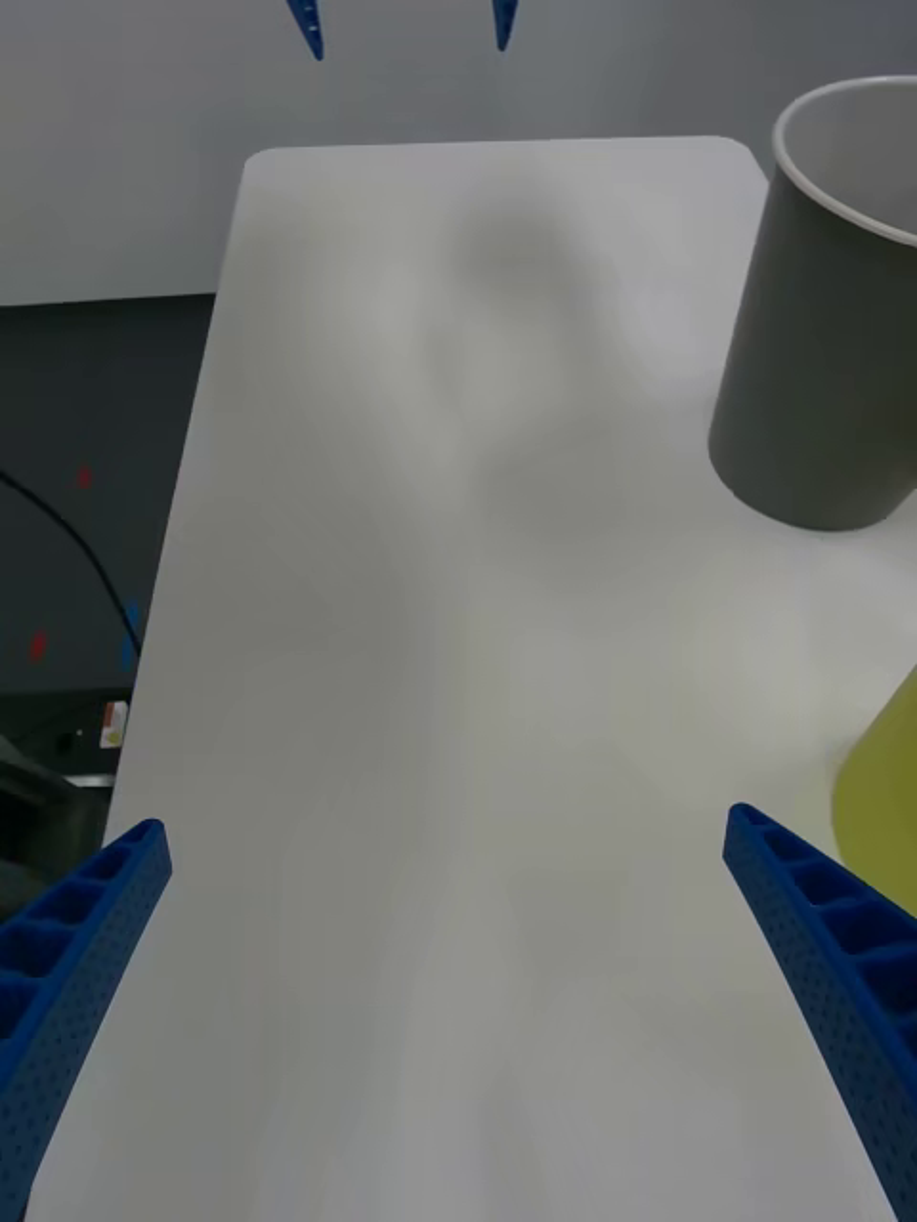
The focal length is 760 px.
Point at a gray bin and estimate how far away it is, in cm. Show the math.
Location: (812, 365)
Edge pixels: (812, 92), (812, 529)
Span in the image = 529 - 92 = 437 px
Actual span ~ 27.9 cm
Distance = focal length * actual span / span in the image = 760 * 27.9 / 437 = 48.5 cm
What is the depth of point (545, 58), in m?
1.578
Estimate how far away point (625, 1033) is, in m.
0.374
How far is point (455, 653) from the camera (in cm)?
49.9
